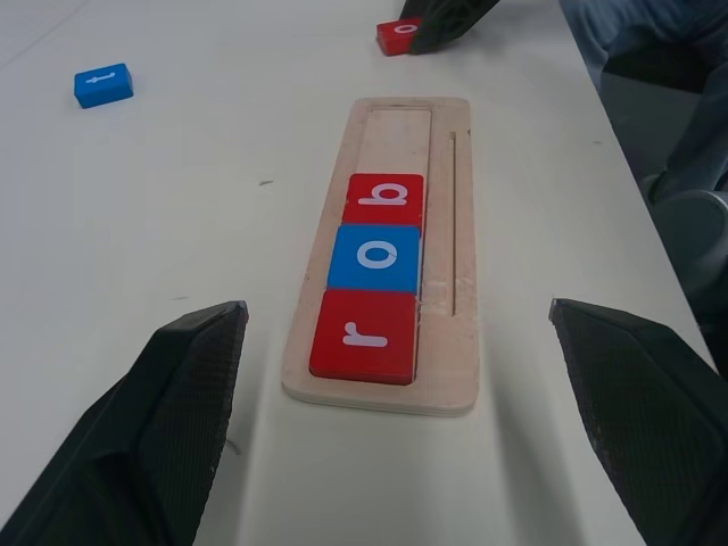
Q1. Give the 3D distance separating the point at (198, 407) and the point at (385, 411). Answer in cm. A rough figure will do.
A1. roughly 7 cm

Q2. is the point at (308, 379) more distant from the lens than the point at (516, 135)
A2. no

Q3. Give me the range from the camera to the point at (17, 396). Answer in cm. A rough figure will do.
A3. roughly 15 cm

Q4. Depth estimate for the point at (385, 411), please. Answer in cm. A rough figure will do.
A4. roughly 13 cm

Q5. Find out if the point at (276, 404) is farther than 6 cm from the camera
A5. yes

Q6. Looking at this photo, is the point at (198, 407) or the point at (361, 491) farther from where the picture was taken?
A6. the point at (361, 491)

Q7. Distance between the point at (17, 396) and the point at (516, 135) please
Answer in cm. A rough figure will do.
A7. roughly 23 cm

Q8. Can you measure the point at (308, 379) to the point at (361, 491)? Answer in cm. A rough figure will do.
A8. roughly 3 cm

